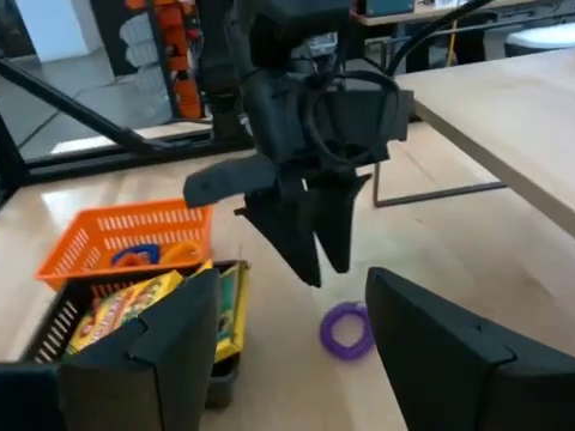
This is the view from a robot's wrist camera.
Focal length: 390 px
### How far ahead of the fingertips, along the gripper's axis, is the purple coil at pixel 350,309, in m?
Still 0.186 meters.

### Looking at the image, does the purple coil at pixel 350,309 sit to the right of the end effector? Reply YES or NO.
YES

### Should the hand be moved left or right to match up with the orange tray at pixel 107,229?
Should be left.

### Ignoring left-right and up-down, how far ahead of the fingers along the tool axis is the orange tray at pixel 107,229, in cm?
Approximately 30.5 centimeters.

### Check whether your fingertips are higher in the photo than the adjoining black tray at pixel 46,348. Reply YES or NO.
YES.

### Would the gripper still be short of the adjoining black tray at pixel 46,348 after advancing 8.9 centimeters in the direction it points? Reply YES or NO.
YES

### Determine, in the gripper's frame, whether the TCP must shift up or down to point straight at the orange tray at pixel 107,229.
To aim directly at the orange tray at pixel 107,229, the end effector must shift, in its own frame, down.

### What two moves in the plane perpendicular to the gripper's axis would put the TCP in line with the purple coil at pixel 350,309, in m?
The gripper should go 0.070 meters to the right and 0.133 meters down.

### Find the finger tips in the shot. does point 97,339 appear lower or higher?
Point 97,339 is lower in the shot.

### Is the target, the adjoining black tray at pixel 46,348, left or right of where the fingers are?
Going by the photo, left.

